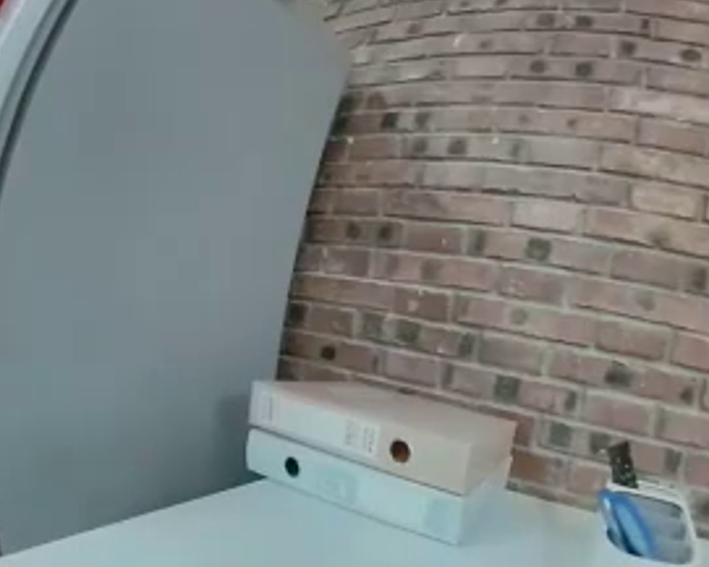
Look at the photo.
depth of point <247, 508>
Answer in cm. 44.7 centimeters.
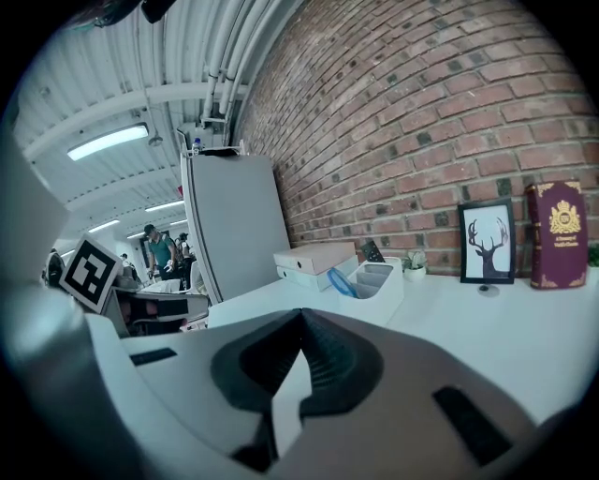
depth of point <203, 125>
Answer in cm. 137.1 centimeters.
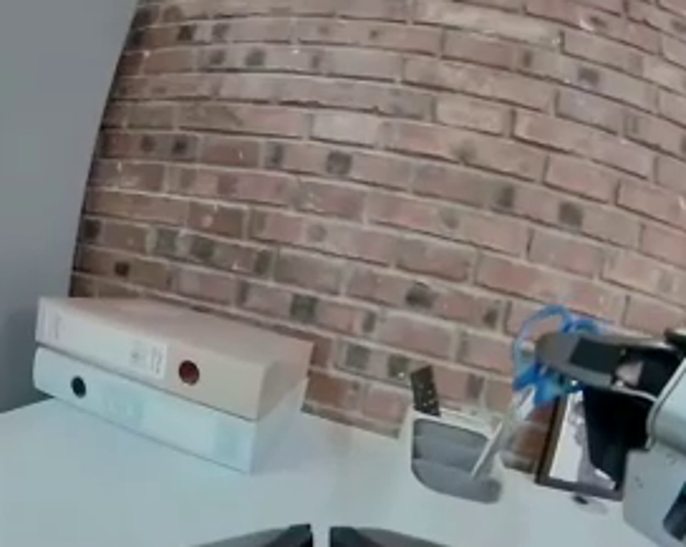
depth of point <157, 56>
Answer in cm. 68.9 centimeters.
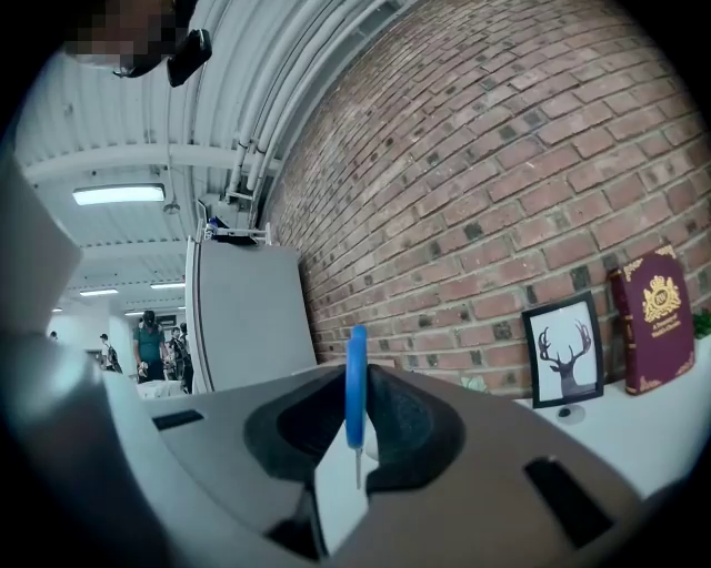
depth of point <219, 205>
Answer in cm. 163.3 centimeters.
